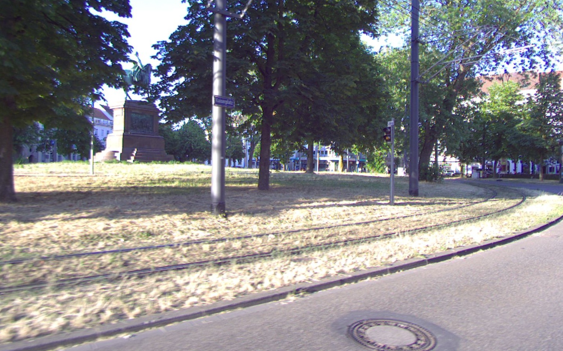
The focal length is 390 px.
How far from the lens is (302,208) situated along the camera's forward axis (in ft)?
37.6

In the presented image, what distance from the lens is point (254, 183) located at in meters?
18.1

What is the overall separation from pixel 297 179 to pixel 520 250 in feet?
47.3

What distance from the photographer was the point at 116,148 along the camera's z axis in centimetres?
3558

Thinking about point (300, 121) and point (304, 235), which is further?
point (300, 121)

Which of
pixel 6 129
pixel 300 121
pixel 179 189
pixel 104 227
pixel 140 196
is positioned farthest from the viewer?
pixel 300 121

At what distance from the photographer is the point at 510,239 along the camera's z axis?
877cm

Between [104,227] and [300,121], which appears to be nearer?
[104,227]

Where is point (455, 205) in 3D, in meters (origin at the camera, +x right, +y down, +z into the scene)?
(6.69, 1.10, 15.28)

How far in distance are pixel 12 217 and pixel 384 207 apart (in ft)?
35.1

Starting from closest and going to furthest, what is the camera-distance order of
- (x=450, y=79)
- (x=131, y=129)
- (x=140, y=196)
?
(x=140, y=196), (x=450, y=79), (x=131, y=129)

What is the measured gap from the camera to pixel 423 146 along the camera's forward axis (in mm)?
29924

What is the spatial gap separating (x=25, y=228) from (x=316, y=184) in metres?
13.0

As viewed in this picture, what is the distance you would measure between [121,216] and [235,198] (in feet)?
13.1

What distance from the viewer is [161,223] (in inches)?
336

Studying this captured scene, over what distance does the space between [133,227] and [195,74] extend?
23.9ft

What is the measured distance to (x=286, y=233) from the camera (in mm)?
8435

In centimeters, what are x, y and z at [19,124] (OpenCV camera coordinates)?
(-672, -126, 967)

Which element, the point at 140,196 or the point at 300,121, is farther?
the point at 300,121

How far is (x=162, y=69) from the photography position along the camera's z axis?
1122cm

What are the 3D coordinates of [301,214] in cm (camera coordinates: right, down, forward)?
(56, 104, 1092)

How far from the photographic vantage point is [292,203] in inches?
483

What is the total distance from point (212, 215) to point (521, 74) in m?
24.5
